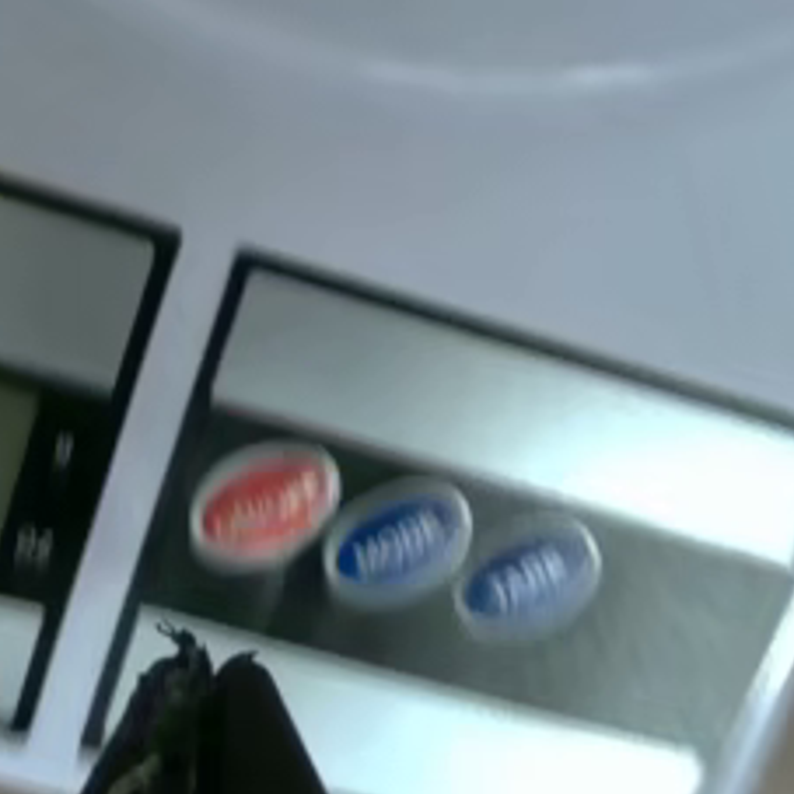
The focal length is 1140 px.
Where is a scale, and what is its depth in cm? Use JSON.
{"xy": [264, 145], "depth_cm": 11.0}
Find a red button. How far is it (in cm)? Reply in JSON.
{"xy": [271, 505], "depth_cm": 11.6}
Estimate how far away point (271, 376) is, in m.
0.113
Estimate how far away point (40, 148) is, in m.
0.108
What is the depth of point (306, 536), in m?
0.117
